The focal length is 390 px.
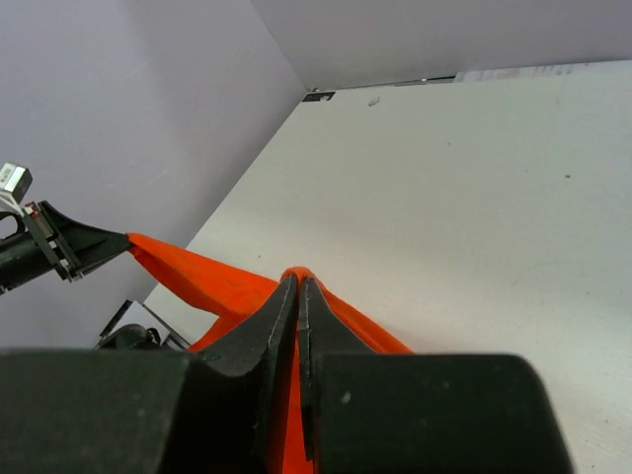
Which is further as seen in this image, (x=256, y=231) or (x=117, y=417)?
(x=256, y=231)

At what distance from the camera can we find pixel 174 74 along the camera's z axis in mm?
862

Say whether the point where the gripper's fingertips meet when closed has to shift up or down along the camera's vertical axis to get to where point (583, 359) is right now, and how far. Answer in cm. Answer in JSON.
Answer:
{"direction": "down", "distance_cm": 10.5}

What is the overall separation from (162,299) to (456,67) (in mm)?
804

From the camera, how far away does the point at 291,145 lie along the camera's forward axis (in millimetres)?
958

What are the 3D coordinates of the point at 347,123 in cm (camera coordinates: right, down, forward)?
(7.1, -27.3, 88.6)

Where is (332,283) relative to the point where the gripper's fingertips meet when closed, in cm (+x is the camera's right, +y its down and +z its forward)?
(3.2, 5.0, 48.3)

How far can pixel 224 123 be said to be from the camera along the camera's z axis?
972mm

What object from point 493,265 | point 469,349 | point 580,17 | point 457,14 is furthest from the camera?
point 457,14

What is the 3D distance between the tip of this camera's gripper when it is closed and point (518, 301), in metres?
0.408

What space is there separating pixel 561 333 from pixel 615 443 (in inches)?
4.35

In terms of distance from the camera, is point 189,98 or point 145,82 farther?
point 189,98

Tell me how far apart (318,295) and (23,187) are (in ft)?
1.775

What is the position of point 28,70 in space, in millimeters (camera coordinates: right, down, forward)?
(-519, -311, 689)

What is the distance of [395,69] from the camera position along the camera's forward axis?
890mm

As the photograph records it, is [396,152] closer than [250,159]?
Yes

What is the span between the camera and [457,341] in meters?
0.475

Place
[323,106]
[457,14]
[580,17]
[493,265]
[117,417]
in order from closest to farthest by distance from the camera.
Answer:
[117,417]
[493,265]
[580,17]
[457,14]
[323,106]

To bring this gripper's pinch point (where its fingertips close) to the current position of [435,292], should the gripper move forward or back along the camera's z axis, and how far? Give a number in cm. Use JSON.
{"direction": "forward", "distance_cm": 37.9}

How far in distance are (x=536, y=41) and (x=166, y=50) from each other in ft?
2.417

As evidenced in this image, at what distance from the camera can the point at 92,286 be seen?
0.850 m

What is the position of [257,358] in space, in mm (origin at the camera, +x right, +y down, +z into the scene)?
(-11, 21, 71)

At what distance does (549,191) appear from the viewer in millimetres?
528

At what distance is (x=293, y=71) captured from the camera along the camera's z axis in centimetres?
107.7

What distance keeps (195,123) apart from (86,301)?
18.67 inches

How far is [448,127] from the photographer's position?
0.706m

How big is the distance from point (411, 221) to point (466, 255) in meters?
0.114
